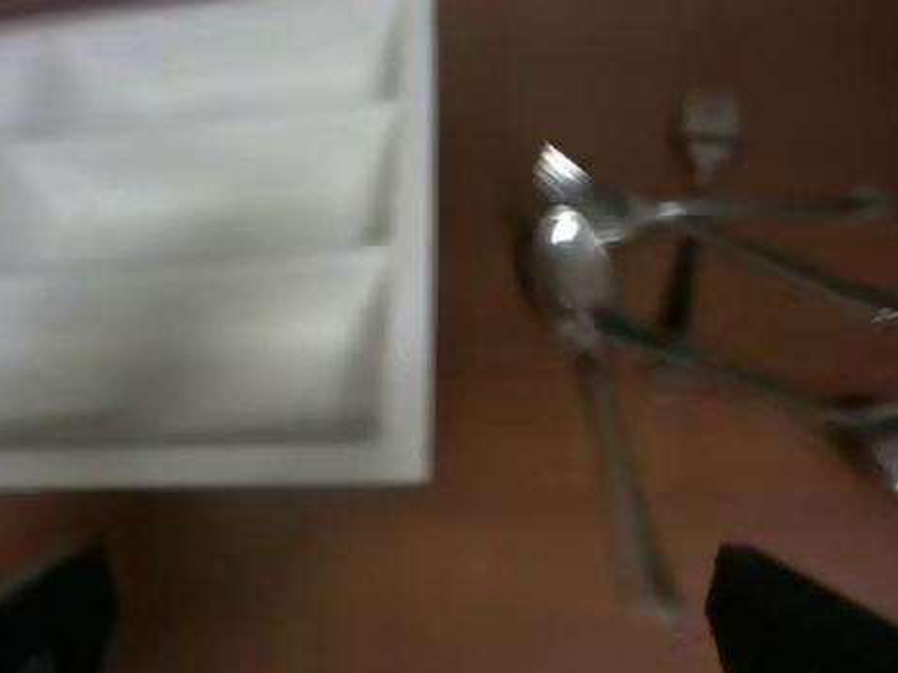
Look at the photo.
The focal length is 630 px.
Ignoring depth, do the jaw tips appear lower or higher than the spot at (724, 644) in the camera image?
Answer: higher
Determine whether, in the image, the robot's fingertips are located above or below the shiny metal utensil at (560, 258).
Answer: below
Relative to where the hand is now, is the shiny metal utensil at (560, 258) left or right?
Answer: right
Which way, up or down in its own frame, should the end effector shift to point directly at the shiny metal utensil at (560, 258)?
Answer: down
